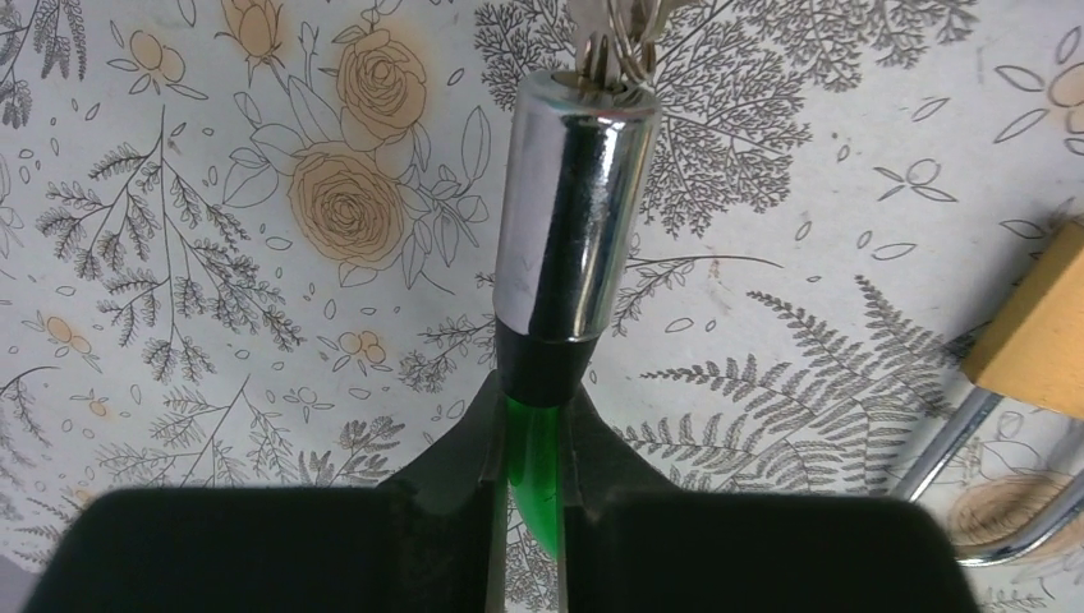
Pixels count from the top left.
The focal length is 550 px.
gripper opening for the chrome cylinder near 584,128: 0.8 inches
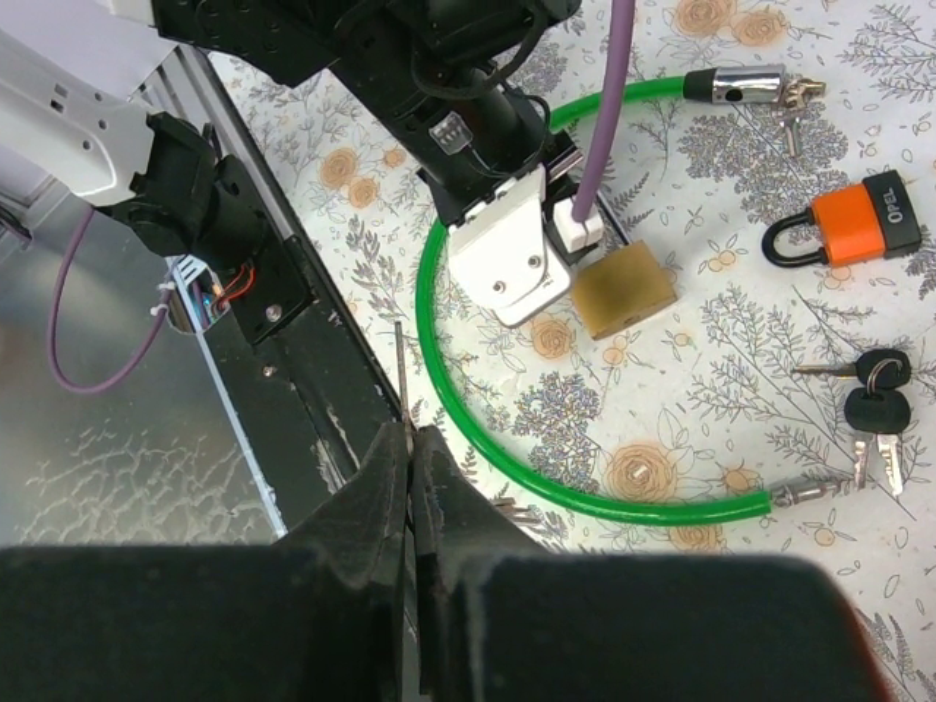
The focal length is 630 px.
gripper opening for the orange padlock near 865,220: 1.7 inches
